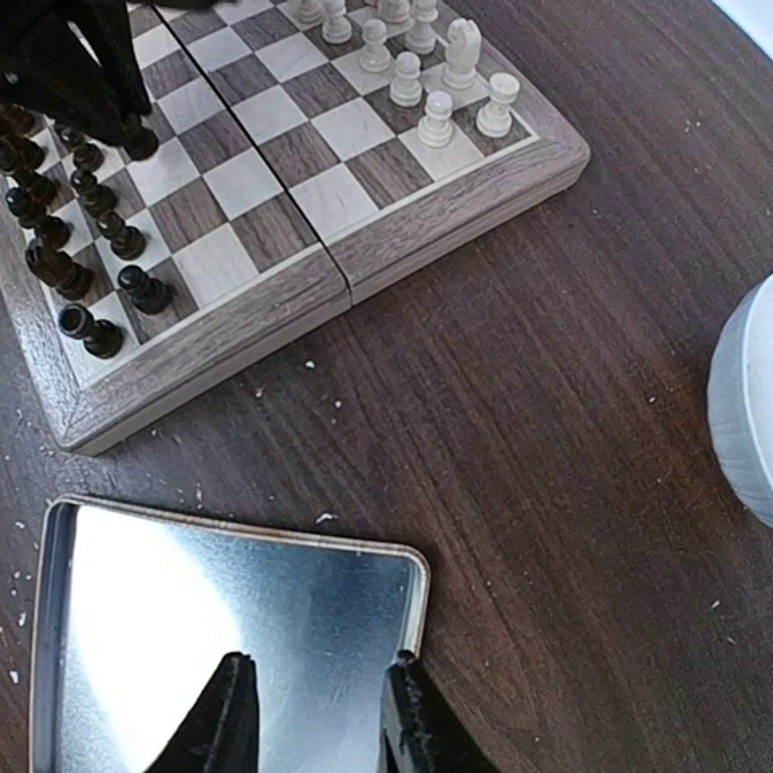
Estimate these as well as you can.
Compared with the jaws, the metal tray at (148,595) is off to the left.
In camera coordinates, the chessboard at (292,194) has a depth of 23 centimetres.
Distance from the claw tips to the white bowl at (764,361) is estimated at 24 centimetres.
